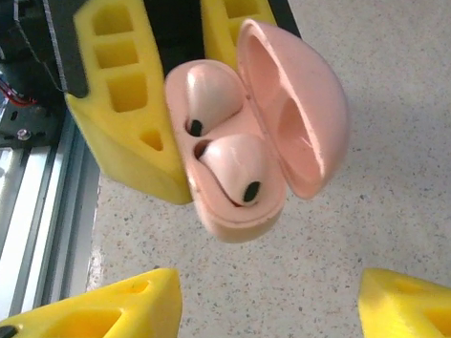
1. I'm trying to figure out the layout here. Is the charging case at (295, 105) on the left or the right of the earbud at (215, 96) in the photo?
right
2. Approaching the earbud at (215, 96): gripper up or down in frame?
up
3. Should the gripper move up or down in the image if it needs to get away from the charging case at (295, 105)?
down
